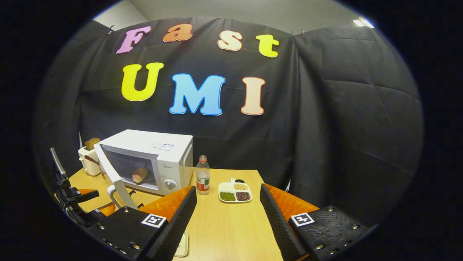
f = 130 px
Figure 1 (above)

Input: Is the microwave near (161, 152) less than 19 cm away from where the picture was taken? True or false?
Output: false
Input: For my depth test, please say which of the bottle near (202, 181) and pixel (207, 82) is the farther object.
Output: Pixel (207, 82) is farther.
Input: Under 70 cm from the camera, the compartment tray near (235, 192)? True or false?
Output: true
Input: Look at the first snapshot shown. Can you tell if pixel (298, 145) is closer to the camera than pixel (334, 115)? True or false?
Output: false
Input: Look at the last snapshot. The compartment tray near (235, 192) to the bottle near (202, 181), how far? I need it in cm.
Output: 17.0 cm or so.
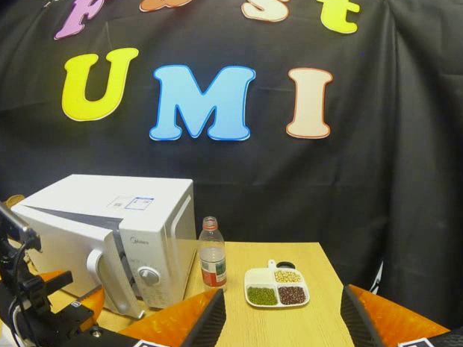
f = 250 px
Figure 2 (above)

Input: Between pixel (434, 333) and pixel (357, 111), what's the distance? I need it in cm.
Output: It's about 89.2 cm.
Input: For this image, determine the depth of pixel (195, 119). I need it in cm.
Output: I'd say 81.3 cm.
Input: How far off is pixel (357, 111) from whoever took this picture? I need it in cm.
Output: 77.9 cm.
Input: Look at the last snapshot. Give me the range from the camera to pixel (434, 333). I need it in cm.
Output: That's 5.1 cm.
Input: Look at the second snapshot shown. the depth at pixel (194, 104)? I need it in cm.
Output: 80.4 cm.
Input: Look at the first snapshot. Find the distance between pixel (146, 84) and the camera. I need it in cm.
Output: Roughly 70.7 cm from the viewpoint.
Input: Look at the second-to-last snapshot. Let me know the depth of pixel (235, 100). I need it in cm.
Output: Depth: 85.4 cm.
